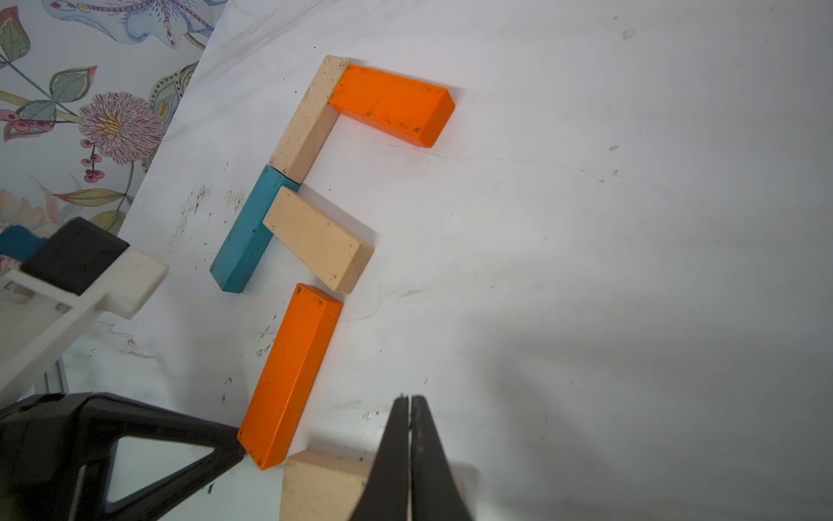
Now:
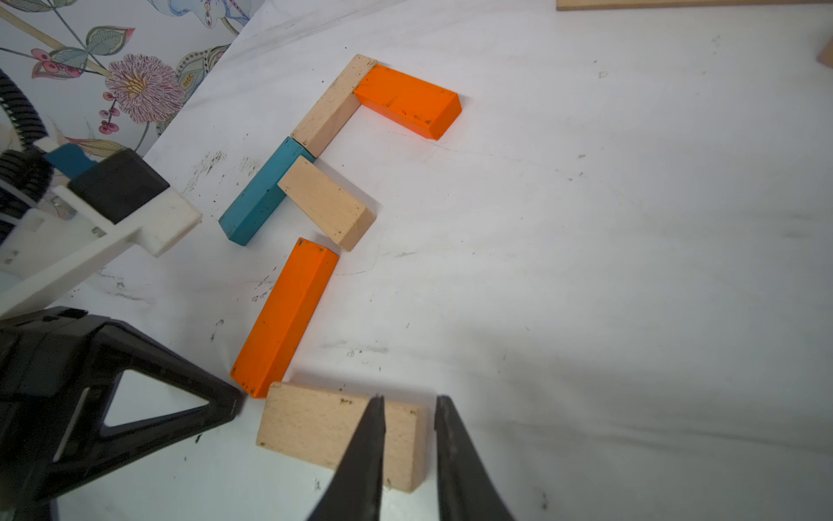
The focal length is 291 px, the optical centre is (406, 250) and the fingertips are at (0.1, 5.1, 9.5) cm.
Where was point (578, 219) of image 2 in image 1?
[618, 233]
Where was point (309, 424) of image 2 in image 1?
[331, 511]
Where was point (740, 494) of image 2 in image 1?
out of view
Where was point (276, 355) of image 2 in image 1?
[281, 422]
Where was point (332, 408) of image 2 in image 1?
[353, 492]
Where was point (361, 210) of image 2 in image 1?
[354, 247]
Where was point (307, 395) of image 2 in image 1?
[325, 475]
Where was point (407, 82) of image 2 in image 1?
[386, 82]
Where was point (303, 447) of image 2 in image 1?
out of view
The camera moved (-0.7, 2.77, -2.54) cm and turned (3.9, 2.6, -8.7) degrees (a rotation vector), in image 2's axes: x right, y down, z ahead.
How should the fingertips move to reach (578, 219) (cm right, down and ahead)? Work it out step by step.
Same point in image 1: (618, 233)
Lens distortion: small
With the camera's turn undone = (618, 233) rotated by (-3.9, -2.6, 8.7) degrees = (598, 283)
Shift in y = 283 - 219 = 64 px
Pixels from centre = 283 - 250 = 33 px
Depth = (focal length * move down - pixels from centre * move ahead) / shift = (291 * 2.77 - 33 * (-2.54)) / 64 = (806.07 - (-83.82)) / 64 = 889.89 / 64 = 13.9 cm
Right of the camera ~ 8.2 cm
Down from the camera ~ -1.3 cm
Offset = (right, down, depth) - fingertips = (8.2, -1.3, 13.9) - (0.1, 5.1, 9.5) = (8.1, -6.4, 4.4) cm
Would closing now pinch that exact spot? no
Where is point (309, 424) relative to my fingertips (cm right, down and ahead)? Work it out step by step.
Same point in image 1: (331, 511)
Lens distortion: small
With the camera's turn undone = (331, 511) rotated by (-3.9, -2.6, 8.7) degrees = (268, 537)
Shift in y = 537 - 424 = 113 px
Pixels from centre = 537 - 250 = 287 px
Depth = (focal length * move down - pixels from centre * move ahead) / shift = (291 * 2.77 - 287 * (-2.54)) / 113 = (806.07 - (-728.98)) / 113 = 1535.05 / 113 = 13.6 cm
Right of the camera ~ -4.5 cm
Down from the camera ~ 7.6 cm
Offset = (right, down, depth) - fingertips = (-4.5, 7.6, 13.6) - (0.1, 5.1, 9.5) = (-4.6, 2.5, 4.1) cm
Would closing now pinch that exact spot? no
